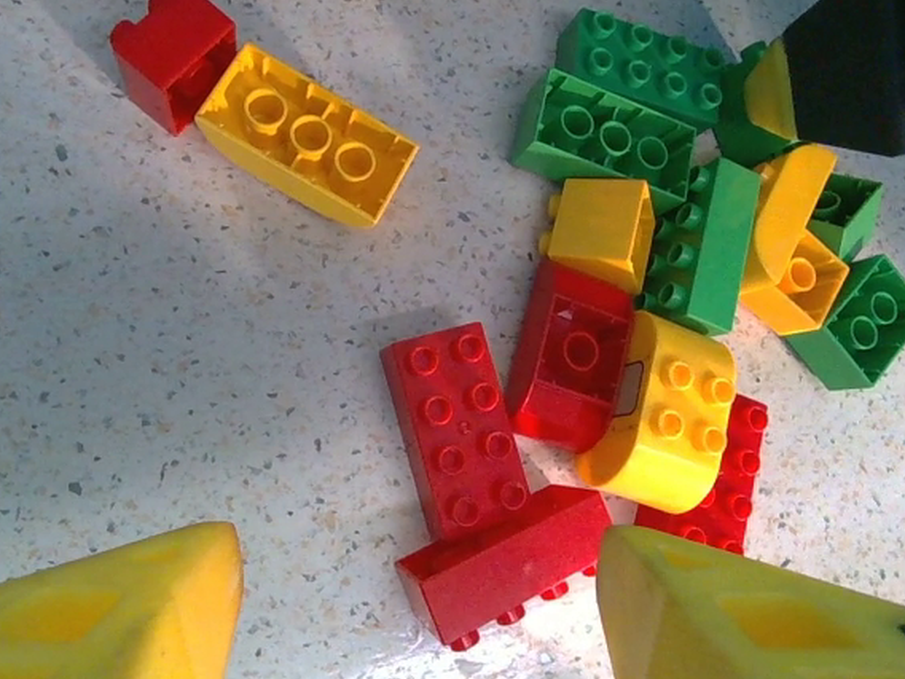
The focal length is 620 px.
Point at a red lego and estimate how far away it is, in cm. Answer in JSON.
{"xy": [174, 56], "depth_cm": 18.0}
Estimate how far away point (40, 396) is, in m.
0.18
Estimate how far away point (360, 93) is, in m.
0.23
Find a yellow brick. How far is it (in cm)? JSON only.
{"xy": [603, 231], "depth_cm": 21.5}
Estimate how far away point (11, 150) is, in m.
0.19
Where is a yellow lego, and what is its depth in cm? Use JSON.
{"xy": [276, 123], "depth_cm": 19.6}
